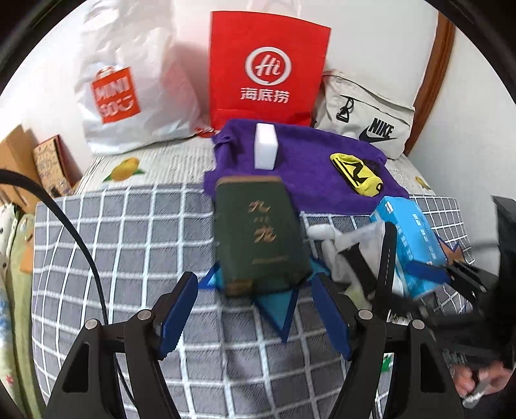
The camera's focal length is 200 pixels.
**Question:** how wide would u say the white sponge block is
I need it in mm. Roughly is fine.
**Answer:** 37 millimeters.

**Question:** I'm wondering how far the white shopping bag @ (128,90) is from the checked blanket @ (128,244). I need it in mm. Roughly is fine.
**Answer:** 238 millimeters.

**Question:** Which one is more in the foreground, the red paper bag @ (267,67) or the white shopping bag @ (128,90)?
**Answer:** The white shopping bag.

**Question:** Now find how far the purple towel @ (290,160) is from the beige pouch @ (364,119). I need it in mm. Roughly is fine.
**Answer:** 234 millimeters.

**Question:** If I'm looking through this camera, how far away is the checked blanket in mm? Roughly is fine.
**Answer:** 211 millimeters.

